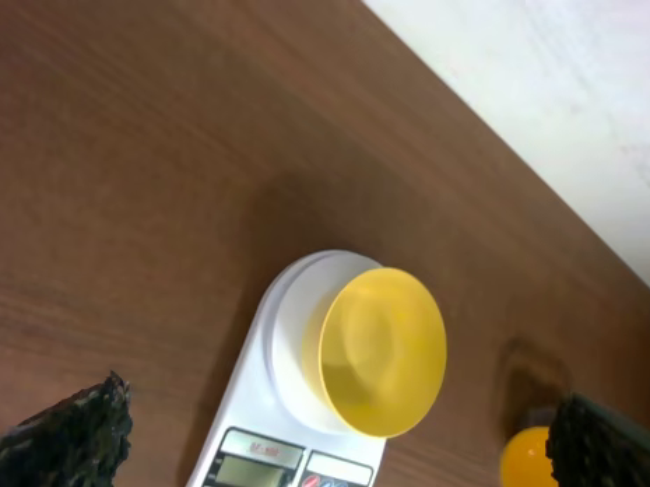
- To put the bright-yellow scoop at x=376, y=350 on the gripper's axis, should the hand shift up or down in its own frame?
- down
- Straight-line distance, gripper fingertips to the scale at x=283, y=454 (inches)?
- 10.8 inches
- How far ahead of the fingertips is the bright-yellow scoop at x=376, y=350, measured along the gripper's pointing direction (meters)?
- 0.231 meters
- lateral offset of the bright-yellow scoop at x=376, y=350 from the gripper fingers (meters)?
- 0.024 meters right
